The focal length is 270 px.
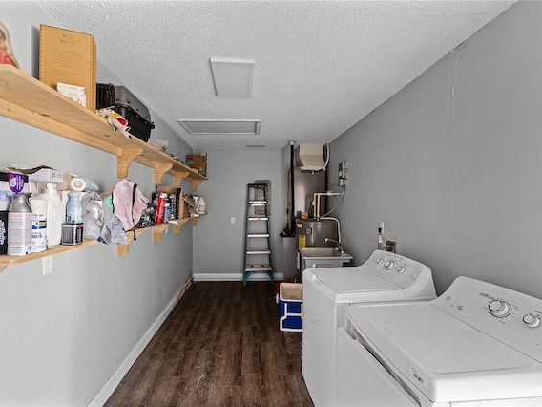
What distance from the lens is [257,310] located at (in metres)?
3.34

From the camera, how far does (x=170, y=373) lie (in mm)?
2079

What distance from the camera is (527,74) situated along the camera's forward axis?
3.88ft

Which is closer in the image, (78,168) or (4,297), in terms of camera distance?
(4,297)

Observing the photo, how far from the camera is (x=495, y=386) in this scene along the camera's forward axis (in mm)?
808

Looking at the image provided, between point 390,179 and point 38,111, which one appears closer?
point 38,111

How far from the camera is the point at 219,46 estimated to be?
1.51 m

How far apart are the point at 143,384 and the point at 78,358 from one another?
2.10ft

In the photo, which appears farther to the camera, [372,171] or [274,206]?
[274,206]

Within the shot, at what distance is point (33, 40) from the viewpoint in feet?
3.83

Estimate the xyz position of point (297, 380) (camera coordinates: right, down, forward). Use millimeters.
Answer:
(191, 1312, 2044)

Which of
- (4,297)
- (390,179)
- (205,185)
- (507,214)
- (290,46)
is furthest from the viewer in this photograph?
(205,185)

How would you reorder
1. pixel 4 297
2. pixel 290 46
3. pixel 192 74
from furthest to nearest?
pixel 192 74 → pixel 290 46 → pixel 4 297

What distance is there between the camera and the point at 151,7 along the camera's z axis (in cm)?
120

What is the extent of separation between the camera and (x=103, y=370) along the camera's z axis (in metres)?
1.77

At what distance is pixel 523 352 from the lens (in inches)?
37.4

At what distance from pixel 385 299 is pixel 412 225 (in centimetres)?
67

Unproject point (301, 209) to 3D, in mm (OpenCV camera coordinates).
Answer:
(442, 92, 4124)

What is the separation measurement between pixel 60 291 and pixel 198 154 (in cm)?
328

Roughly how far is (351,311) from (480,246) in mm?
727

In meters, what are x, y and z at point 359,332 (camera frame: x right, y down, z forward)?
(0.39, 0.58, 1.25)

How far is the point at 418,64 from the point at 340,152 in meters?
1.83

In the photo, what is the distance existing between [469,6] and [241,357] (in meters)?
2.66
